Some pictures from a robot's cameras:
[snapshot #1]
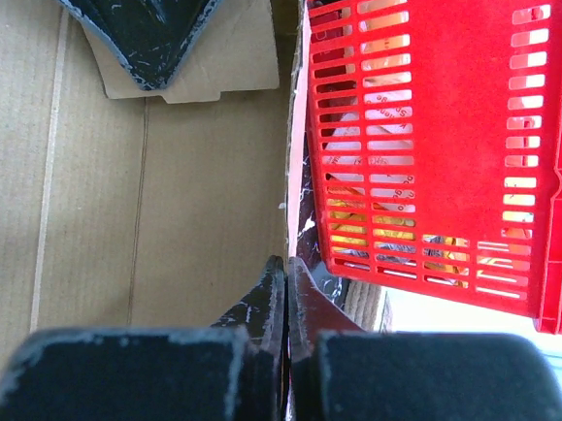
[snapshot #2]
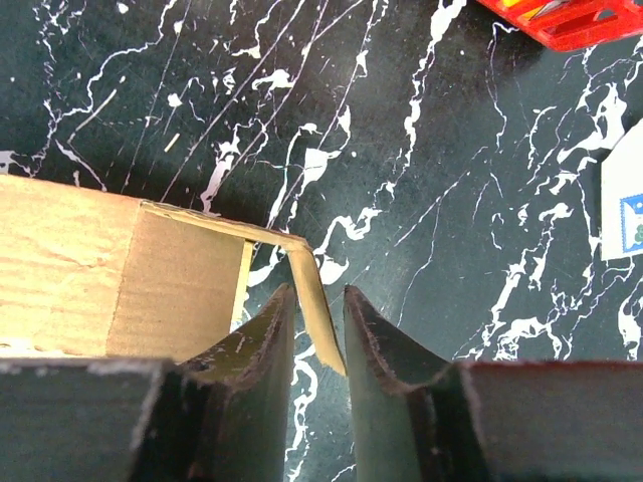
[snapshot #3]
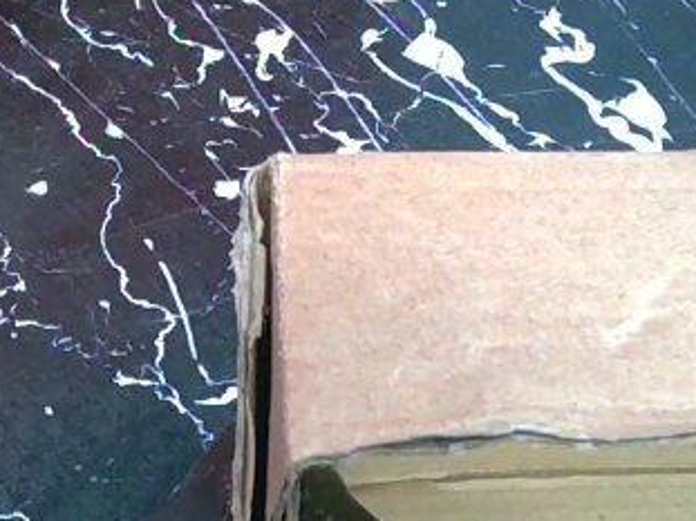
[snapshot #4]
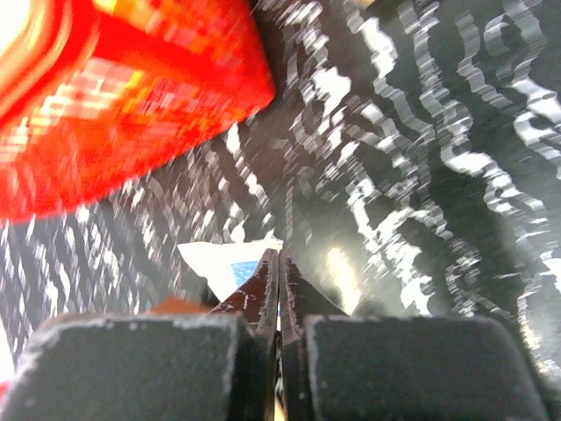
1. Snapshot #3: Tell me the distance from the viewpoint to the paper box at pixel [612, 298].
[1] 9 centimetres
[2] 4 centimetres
[1]
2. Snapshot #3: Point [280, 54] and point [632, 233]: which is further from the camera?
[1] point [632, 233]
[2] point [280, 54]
[2]
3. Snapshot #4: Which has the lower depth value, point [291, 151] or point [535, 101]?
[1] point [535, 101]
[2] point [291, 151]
[1]
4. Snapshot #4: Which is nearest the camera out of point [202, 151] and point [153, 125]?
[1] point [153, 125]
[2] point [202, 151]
[1]
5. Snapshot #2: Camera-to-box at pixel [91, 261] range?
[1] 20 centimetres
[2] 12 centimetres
[2]
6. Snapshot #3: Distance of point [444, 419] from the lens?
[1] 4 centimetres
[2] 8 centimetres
[2]
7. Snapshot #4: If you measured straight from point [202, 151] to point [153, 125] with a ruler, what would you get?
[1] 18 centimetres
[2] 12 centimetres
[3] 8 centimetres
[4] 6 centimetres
[2]
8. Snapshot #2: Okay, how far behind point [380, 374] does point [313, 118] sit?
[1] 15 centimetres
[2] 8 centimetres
[1]
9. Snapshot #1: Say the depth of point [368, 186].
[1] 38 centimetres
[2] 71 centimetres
[1]
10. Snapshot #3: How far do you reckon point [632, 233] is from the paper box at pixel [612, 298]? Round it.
1 centimetre
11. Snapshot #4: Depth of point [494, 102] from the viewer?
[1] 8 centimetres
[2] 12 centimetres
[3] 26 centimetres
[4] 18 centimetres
[3]
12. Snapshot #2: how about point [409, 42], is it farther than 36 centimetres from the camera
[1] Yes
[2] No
[2]
